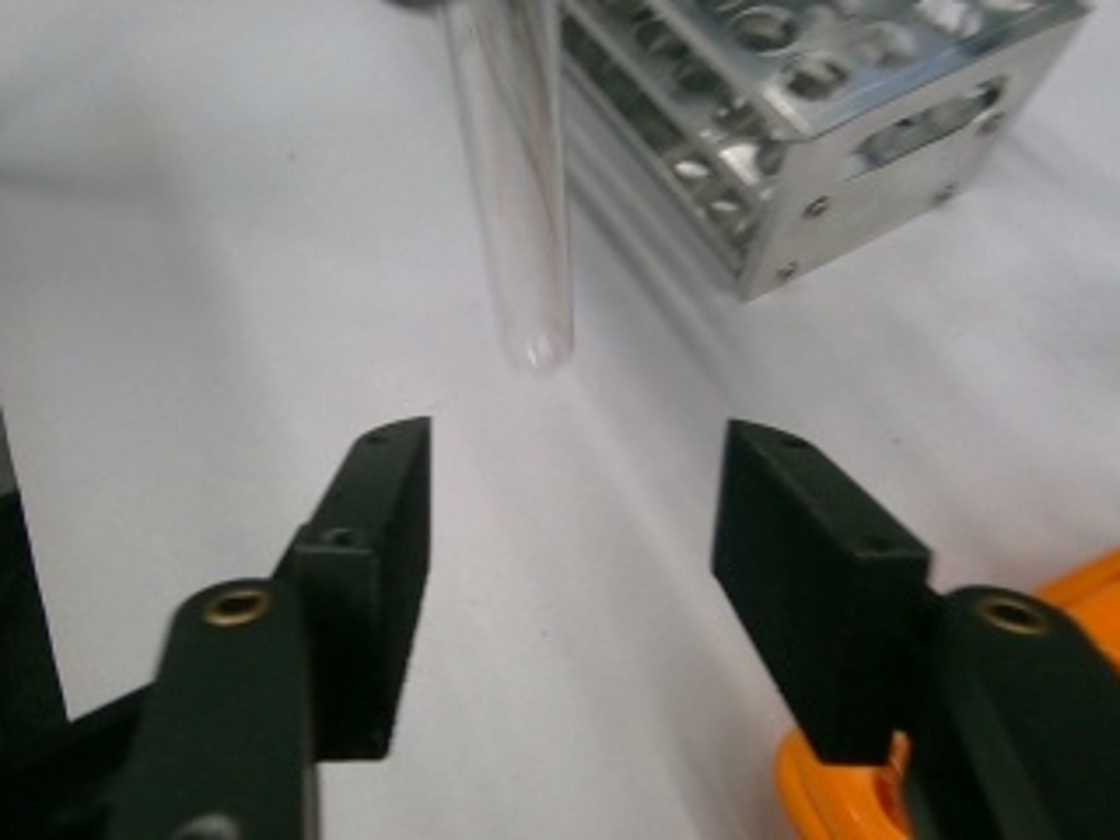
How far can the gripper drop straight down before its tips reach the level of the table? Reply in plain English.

I'd estimate 11.9 cm.

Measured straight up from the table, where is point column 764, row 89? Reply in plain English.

Its height is 7.3 cm.

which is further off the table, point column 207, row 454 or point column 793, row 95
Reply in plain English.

It's point column 793, row 95.

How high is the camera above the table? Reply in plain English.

It's 22.3 cm up.

